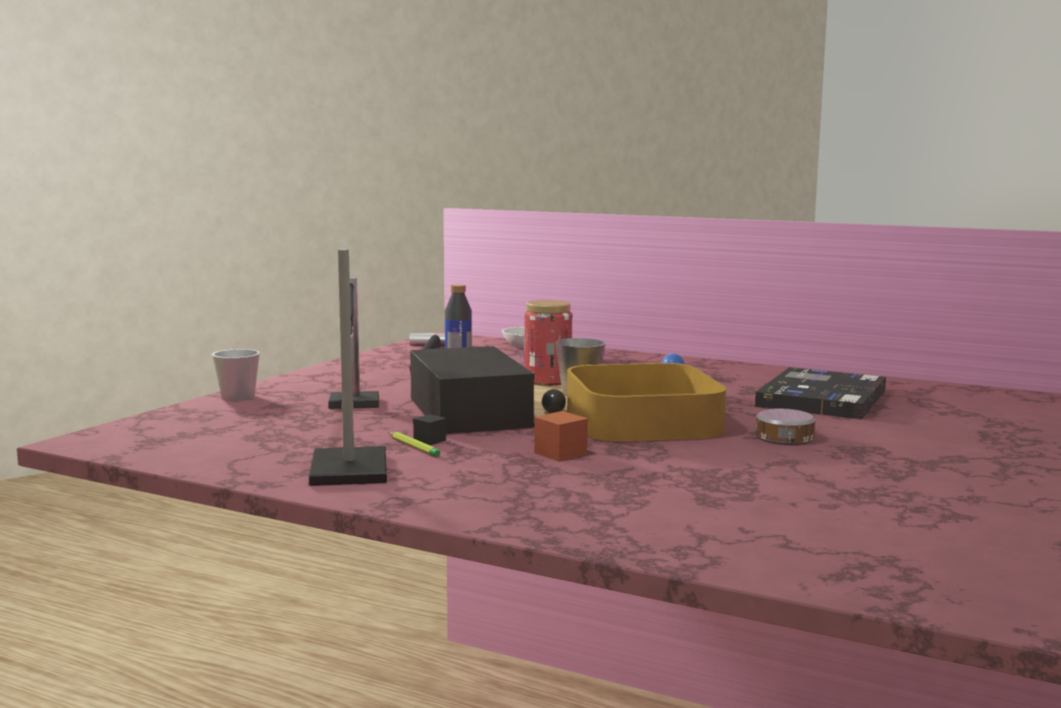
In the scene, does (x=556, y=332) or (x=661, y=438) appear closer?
(x=661, y=438)

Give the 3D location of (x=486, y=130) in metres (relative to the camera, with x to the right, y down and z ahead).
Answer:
(-0.211, -1.063, 5.002)

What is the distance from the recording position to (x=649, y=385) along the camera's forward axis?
1.750 metres

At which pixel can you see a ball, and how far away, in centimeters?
[554,400], 165.8 centimeters

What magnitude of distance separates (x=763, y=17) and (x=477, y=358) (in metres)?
5.034

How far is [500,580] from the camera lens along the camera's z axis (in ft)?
8.351

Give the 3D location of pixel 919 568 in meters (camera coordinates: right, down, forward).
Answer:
(0.398, 0.219, 1.074)

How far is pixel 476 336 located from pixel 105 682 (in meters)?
1.174

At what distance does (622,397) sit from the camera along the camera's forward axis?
1.510 m

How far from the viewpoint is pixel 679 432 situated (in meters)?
1.535

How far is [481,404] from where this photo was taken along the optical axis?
61.58 inches

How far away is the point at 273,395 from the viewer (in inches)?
70.71

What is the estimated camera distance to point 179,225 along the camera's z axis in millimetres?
4156

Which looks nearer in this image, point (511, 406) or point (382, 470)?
point (382, 470)

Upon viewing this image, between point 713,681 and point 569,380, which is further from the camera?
point 713,681

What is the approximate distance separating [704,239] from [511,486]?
1012mm

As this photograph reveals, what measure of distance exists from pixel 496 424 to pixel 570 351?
247 mm

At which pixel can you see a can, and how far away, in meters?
(785, 426), 1.510 meters

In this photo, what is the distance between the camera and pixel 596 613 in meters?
2.438
